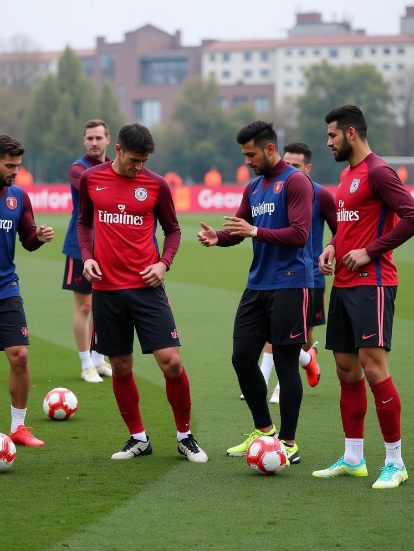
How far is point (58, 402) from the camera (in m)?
14.29
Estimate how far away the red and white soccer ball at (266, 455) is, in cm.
1116.4
